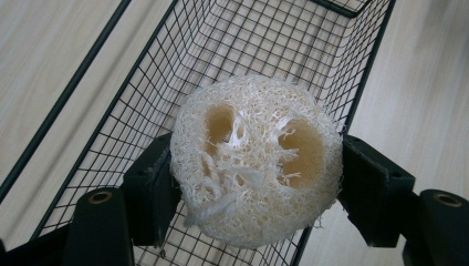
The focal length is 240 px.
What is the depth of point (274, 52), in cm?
25.2
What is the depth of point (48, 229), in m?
0.21
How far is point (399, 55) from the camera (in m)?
0.26
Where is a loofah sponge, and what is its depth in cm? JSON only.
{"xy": [256, 143], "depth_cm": 8.1}
